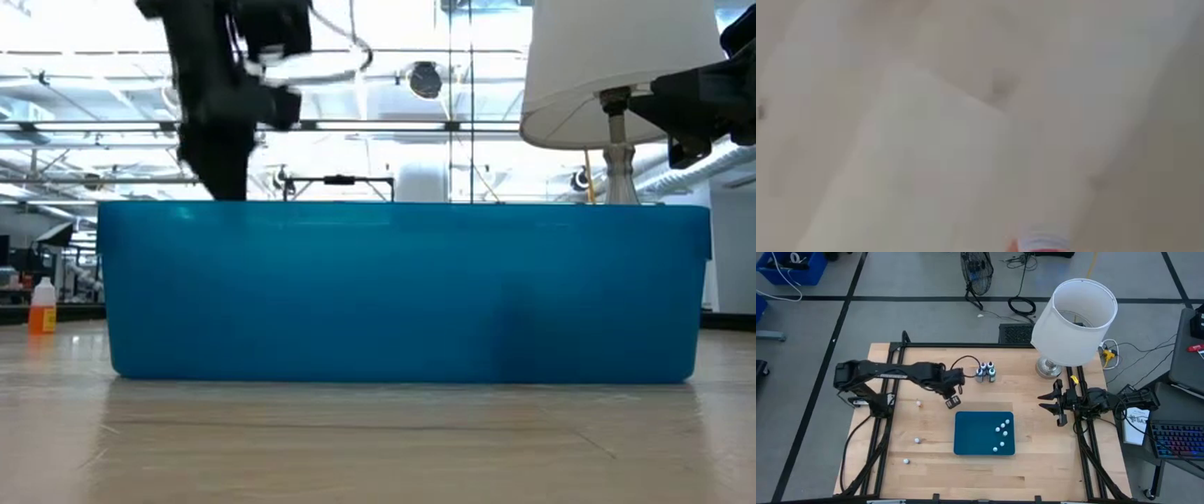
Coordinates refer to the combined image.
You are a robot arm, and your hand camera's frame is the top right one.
how far away is the surface at column 845, row 183 from the camera in this shot
21.6 centimetres
What distance is there between the surface at column 931, row 138 and the surface at column 894, row 236?
4.3 centimetres
Please tell me the depth of the surface at column 1115, row 61 as seen from the camera.
20.8 centimetres
The surface at column 894, row 236 — depth?
21.2 centimetres
Please tell me the depth of the surface at column 1081, row 139 as seen from the camera.
20.7 centimetres
distance camera the surface at column 894, row 243
21.2 centimetres
